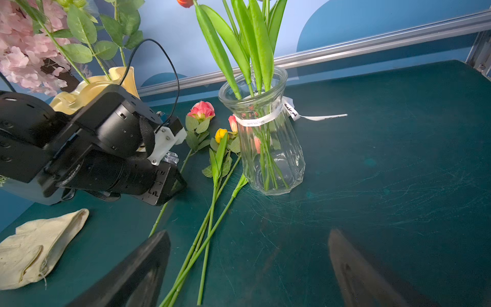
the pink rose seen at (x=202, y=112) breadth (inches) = 2.8
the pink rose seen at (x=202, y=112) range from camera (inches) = 20.8
